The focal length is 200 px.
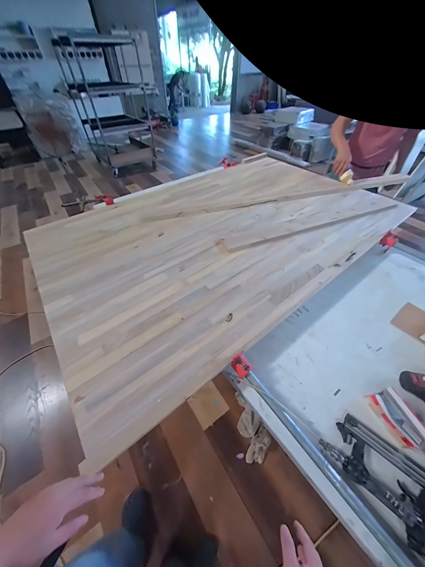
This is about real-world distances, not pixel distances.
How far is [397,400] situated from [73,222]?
148.3 cm

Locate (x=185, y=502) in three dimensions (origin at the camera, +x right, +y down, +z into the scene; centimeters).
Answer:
(-13.7, 107.1, 93.7)

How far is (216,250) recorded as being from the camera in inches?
36.44

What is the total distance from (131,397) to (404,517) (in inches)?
26.31

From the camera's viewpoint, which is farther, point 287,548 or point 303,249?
point 303,249

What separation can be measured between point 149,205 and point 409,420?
4.612 feet

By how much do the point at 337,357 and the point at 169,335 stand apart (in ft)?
1.89

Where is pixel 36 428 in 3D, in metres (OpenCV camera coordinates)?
(-1.040, 0.850, 1.115)

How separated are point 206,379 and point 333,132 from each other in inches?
66.53

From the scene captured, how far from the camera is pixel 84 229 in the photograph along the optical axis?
3.285 feet

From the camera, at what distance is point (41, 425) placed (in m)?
1.11

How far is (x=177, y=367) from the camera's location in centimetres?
58.6

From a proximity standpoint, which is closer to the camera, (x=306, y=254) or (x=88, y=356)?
(x=88, y=356)

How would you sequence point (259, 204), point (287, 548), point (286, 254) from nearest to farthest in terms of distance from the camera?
point (287, 548), point (286, 254), point (259, 204)

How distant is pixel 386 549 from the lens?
393 millimetres

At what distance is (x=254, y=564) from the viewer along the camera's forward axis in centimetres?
81.6

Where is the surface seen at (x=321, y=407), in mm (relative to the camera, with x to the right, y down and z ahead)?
(322, 367, 585)

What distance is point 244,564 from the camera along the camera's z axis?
2.685ft

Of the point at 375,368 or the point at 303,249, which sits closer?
the point at 375,368

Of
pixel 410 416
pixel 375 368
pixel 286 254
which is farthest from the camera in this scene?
pixel 286 254

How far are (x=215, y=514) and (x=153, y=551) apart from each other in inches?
11.43

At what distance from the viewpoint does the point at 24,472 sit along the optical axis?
955 millimetres

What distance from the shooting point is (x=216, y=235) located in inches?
38.97
